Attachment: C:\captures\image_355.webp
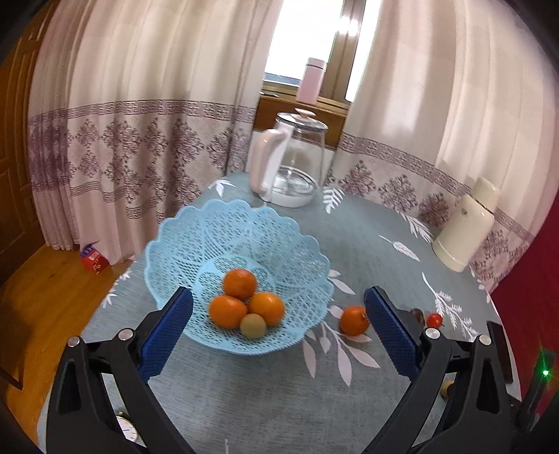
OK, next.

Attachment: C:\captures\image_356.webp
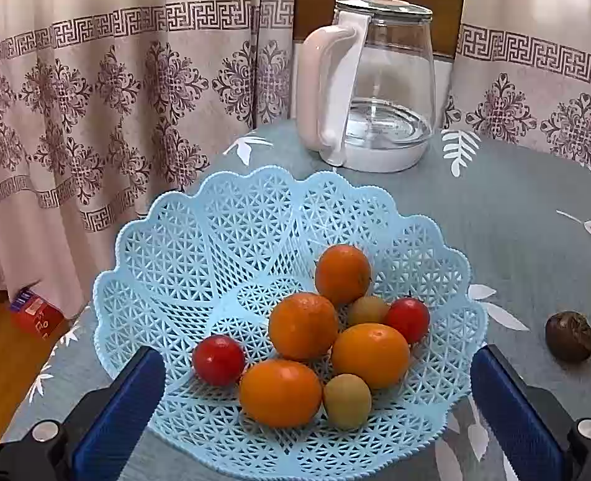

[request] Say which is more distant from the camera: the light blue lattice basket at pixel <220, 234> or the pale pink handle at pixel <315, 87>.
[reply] The pale pink handle
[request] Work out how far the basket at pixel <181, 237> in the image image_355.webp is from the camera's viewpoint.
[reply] 26.2 centimetres
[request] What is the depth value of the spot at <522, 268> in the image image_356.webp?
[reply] 29.4 centimetres
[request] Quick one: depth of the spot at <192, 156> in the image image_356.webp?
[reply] 67.5 centimetres
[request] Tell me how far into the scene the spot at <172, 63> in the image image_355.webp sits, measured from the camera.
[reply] 45.1 centimetres
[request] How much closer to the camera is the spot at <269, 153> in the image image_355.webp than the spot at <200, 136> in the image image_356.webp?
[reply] 25.9 centimetres
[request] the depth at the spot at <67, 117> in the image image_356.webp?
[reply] 62.3 centimetres
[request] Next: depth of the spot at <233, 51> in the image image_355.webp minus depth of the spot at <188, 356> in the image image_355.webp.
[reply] 27.1 centimetres
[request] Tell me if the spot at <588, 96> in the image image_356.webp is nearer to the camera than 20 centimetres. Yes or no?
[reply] No
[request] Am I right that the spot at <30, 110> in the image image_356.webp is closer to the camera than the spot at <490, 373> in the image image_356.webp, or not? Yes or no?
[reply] No
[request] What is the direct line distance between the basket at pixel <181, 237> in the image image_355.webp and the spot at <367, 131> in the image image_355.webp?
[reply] 55.4 centimetres
